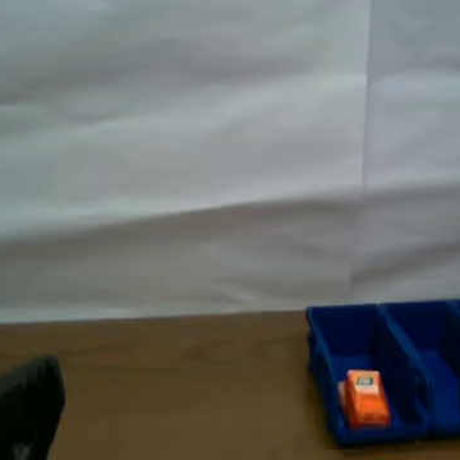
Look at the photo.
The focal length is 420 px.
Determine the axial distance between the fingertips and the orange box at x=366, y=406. ~23.8 centimetres
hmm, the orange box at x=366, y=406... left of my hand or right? right
